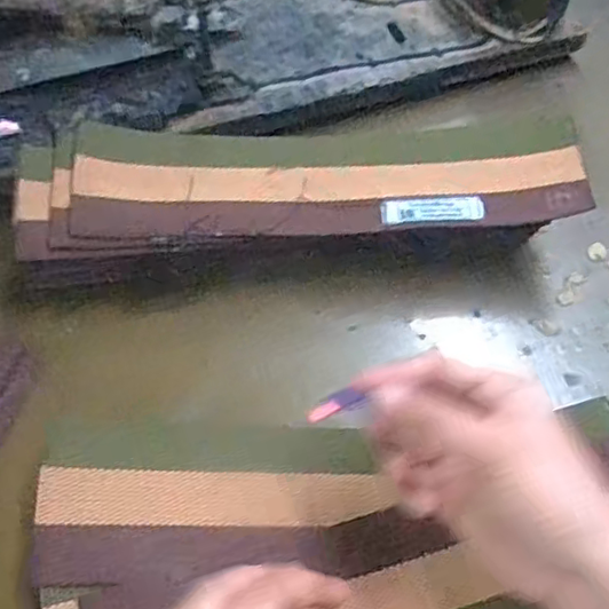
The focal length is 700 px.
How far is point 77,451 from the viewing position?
14.73 inches

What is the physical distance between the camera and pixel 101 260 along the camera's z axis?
0.390 meters

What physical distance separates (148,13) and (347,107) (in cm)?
14.0

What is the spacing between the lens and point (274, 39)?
1.659 feet

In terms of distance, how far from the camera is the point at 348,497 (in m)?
0.335

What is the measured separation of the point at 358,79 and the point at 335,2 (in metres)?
0.087

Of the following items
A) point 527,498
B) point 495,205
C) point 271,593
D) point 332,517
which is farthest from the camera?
point 495,205

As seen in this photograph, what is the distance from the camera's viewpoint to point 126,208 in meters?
0.400

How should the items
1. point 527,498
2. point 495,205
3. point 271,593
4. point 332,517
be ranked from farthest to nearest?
point 495,205, point 332,517, point 527,498, point 271,593

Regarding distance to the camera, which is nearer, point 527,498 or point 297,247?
point 527,498

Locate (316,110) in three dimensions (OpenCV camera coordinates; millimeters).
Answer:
(8, -129, 472)

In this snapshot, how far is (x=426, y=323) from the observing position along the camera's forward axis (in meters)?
0.402

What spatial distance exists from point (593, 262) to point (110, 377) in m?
0.294

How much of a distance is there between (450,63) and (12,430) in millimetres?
369

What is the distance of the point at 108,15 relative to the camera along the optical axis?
1.453ft

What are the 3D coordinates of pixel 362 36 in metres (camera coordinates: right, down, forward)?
(0.041, -0.192, 0.509)

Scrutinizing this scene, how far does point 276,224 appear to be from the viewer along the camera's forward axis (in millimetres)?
400

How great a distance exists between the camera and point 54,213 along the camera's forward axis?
39.6 cm

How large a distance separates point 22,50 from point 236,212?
18.2 cm

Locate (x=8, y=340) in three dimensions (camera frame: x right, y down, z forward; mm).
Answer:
(-163, 20, 386)

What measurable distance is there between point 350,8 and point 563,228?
9.16 inches

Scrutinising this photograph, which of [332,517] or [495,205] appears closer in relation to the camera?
[332,517]
